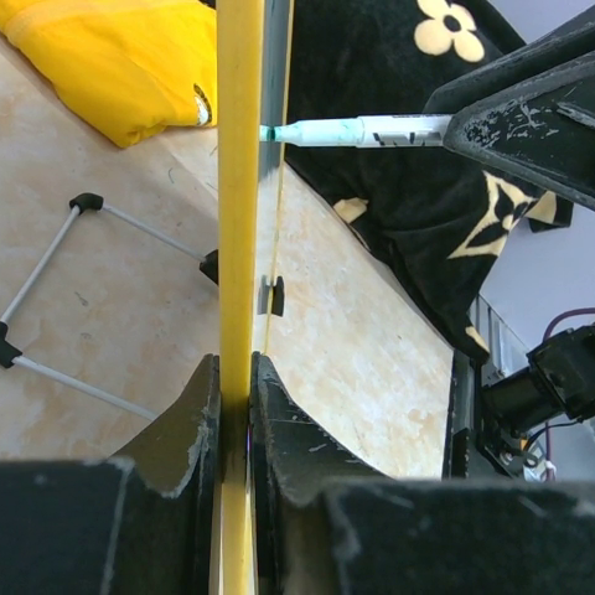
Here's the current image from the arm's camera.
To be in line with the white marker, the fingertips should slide 43 mm right.
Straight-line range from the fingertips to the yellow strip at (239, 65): 88 mm.
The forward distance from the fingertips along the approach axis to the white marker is 74 mm.
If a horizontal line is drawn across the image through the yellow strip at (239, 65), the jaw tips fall below it.
